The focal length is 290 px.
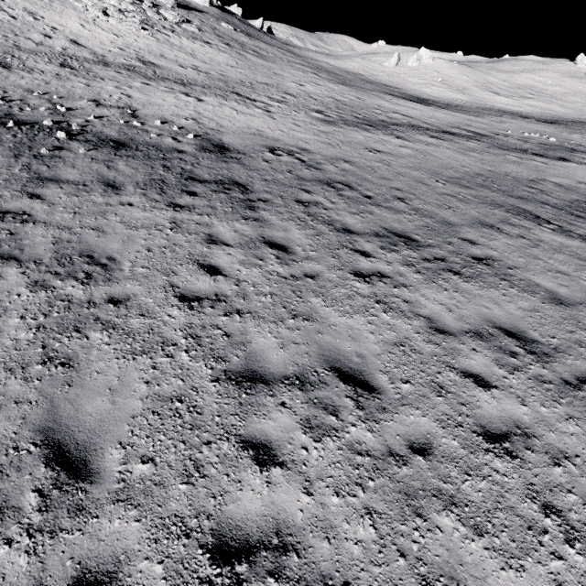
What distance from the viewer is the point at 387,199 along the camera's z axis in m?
11.4

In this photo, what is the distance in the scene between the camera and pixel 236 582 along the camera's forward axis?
3008mm

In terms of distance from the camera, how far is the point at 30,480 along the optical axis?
341 centimetres

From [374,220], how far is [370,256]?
235 cm

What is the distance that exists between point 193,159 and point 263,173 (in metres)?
2.87

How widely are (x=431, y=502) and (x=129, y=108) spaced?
66.5ft

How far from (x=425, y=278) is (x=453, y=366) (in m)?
2.76

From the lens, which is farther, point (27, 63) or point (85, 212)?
point (27, 63)

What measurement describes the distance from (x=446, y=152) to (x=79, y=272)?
20.4m

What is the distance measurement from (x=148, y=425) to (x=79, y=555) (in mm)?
1363

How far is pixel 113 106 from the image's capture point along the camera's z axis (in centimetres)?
1598

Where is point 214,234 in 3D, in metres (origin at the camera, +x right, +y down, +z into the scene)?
(-2.10, -1.56, 7.86)

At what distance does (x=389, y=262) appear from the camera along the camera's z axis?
7996 mm

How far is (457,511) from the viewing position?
3.75m

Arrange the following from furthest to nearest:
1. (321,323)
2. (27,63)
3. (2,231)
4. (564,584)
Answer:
(27,63) → (2,231) → (321,323) → (564,584)

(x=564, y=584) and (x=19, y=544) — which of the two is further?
(x=564, y=584)

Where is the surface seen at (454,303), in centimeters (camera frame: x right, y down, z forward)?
(386, 25, 700)

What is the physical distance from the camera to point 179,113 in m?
16.9

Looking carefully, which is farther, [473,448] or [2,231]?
[2,231]

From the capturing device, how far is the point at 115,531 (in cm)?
318

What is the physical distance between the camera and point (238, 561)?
3129 mm

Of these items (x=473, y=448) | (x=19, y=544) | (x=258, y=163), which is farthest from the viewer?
(x=258, y=163)

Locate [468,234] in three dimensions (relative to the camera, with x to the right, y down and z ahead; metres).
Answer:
(5.94, -1.97, 9.93)
